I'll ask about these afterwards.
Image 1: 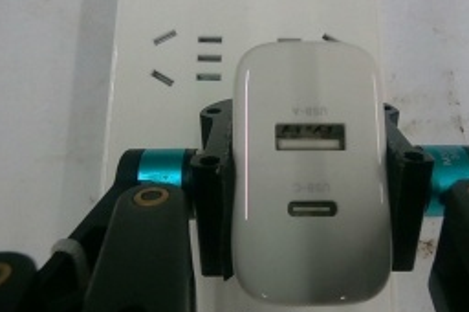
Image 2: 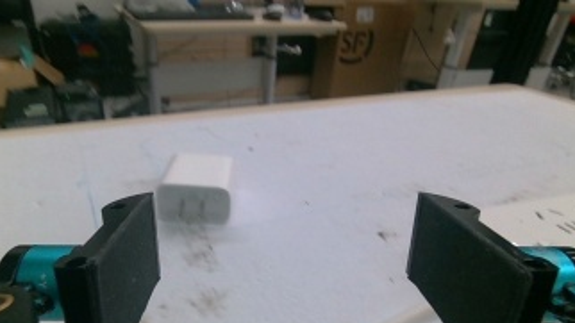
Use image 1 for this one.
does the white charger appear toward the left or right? right
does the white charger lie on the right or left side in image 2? left
